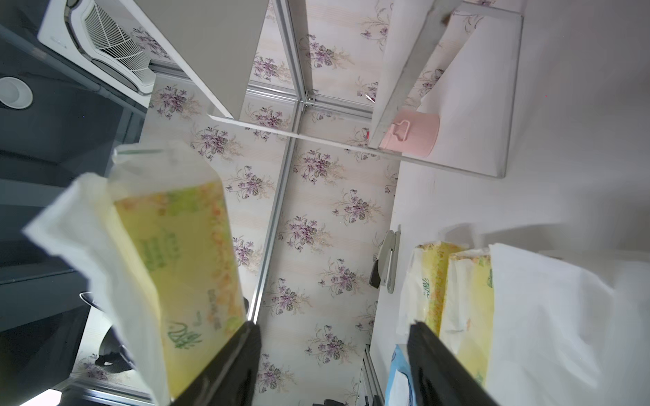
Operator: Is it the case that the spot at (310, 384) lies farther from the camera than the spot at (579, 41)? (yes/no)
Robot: Yes
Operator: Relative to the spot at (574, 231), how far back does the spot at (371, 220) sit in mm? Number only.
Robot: 643
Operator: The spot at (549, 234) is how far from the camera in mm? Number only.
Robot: 196
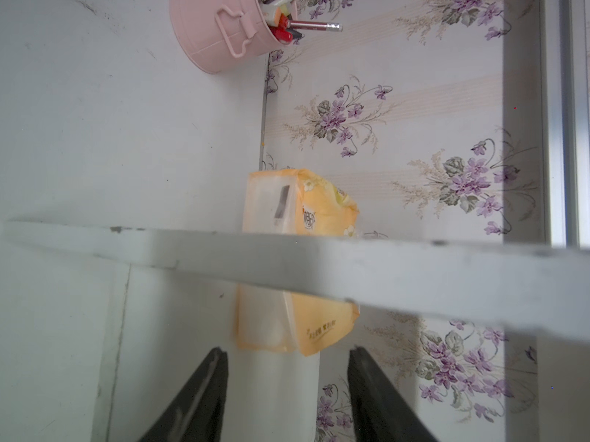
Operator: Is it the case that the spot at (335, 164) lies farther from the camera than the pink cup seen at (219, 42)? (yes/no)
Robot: Yes
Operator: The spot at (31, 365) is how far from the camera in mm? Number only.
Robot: 180
